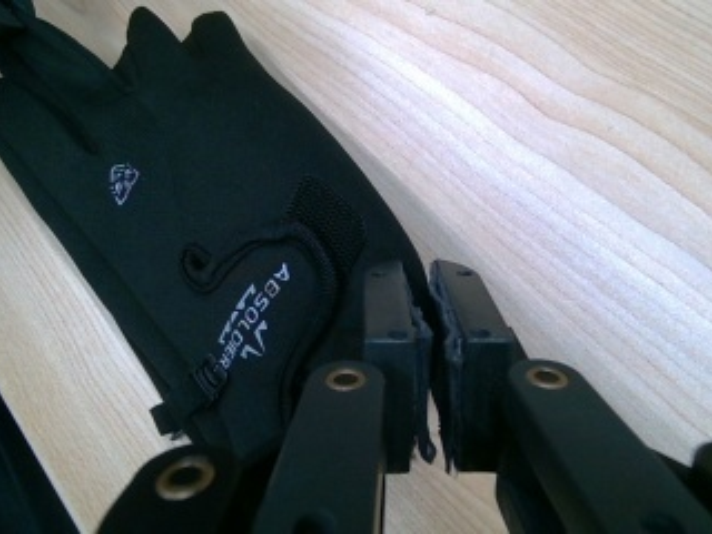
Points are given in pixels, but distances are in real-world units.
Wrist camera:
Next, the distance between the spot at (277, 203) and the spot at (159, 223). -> approx. 4.8 cm
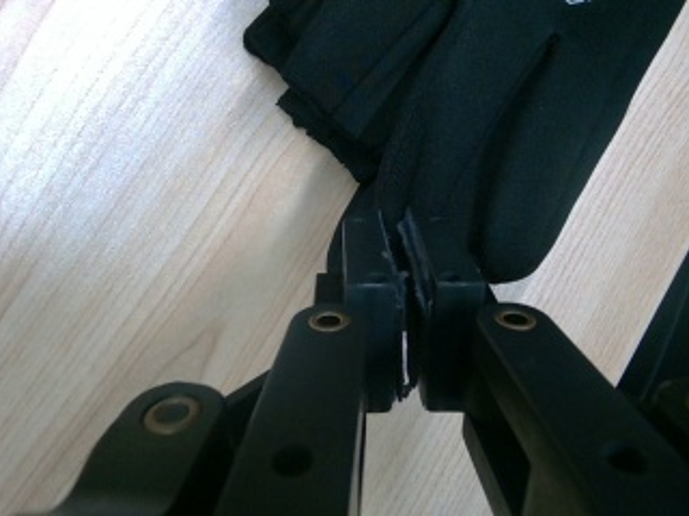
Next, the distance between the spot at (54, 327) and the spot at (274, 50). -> approx. 9.7 cm
